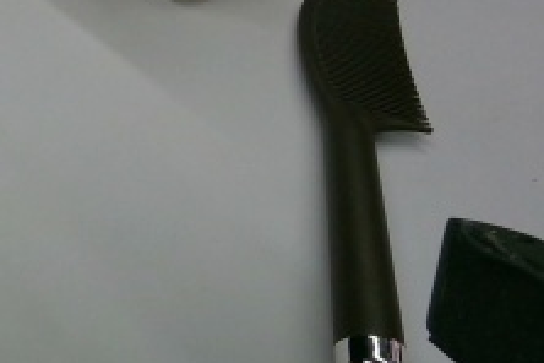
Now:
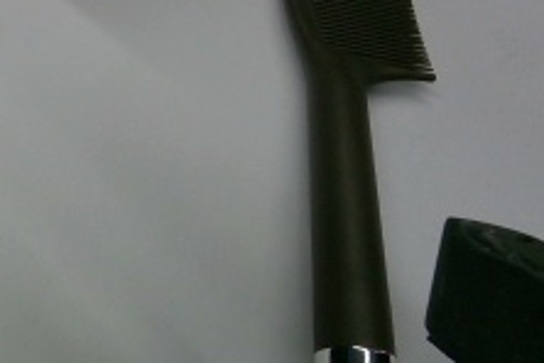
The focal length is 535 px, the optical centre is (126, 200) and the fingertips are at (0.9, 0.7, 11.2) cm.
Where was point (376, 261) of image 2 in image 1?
[385, 266]
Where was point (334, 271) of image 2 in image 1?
[350, 275]
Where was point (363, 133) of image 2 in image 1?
[373, 170]
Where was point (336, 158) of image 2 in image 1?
[350, 187]
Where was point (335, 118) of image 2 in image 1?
[348, 156]
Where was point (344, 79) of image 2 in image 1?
[355, 124]
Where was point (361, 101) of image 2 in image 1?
[370, 145]
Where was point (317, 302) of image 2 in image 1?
[335, 304]
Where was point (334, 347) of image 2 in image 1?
[352, 336]
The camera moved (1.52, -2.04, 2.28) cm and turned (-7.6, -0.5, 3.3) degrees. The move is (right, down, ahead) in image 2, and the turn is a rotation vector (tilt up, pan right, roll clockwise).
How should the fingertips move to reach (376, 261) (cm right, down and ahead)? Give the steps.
Match in image 1: (385, 266)
Lens distortion: small
With the camera's turn undone = (385, 266) rotated by (7.6, 0.5, -3.3) degrees = (391, 180)
Parallax in y = 180 - 261 = -81 px
Pixels from centre = 180 - 200 = -20 px
Depth = (focal length * move down - pixels from centre * move ahead) / parallax = (535 * (-2.04) - (-20) * 2.28) / (-81) = (-1091.4 - (-45.6)) / (-81) = -1045.8 / (-81) = 12.9 cm
Right of the camera = (x - centre x) * depth / focal length = (376 - 126) * 12.9 / 535 = 6.0 cm
Down from the camera = (y - centre y) * depth / focal length = (261 - 200) * 12.9 / 535 = 1.5 cm
Offset = (right, down, depth) - fingertips = (6.0, 1.5, 12.9) - (0.9, 0.7, 11.2) = (5.1, 0.8, 1.7) cm
If I closed now, would that point be between the fingertips? no
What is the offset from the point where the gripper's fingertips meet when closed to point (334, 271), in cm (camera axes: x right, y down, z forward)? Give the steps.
Match in image 1: (350, 275)
Lens distortion: small
With the camera's turn undone = (350, 275) rotated by (7.6, 0.5, -3.3) degrees = (356, 191)
Parallax in y = 191 - 271 = -80 px
Pixels from centre = 191 - 200 = -9 px
Depth = (focal length * move down - pixels from centre * move ahead) / parallax = (535 * (-2.04) - (-9) * 2.28) / (-80) = (-1091.4 - (-20.52)) / (-80) = -1070.88 / (-80) = 13.4 cm
Right of the camera = (x - centre x) * depth / focal length = (334 - 126) * 13.4 / 535 = 5.2 cm
Down from the camera = (y - centre y) * depth / focal length = (271 - 200) * 13.4 / 535 = 1.8 cm
Offset = (right, down, depth) - fingertips = (5.2, 1.8, 13.4) - (0.9, 0.7, 11.2) = (4.3, 1.1, 2.2) cm
If I closed now, would that point be between the fingertips? no
